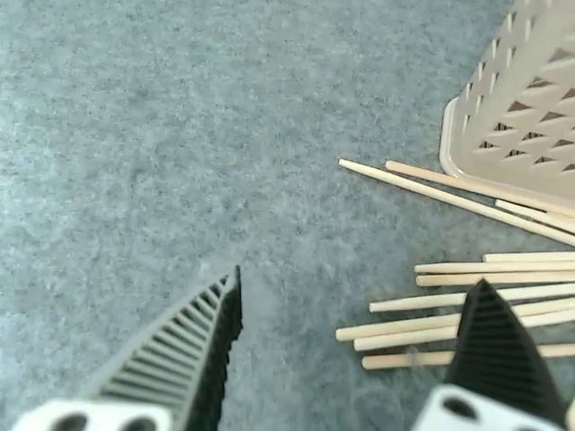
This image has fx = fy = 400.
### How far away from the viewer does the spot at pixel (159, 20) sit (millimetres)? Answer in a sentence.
The distance between the lens and the spot at pixel (159, 20) is 259 mm.

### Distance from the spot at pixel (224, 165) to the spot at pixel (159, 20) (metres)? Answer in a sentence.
In the real scene, the spot at pixel (159, 20) and the spot at pixel (224, 165) are separated by 0.115 m, point to point.

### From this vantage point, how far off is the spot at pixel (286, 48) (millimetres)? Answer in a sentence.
The camera sees the spot at pixel (286, 48) at a depth of 251 mm.

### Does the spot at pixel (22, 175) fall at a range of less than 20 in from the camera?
yes

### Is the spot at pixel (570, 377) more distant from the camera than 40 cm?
no

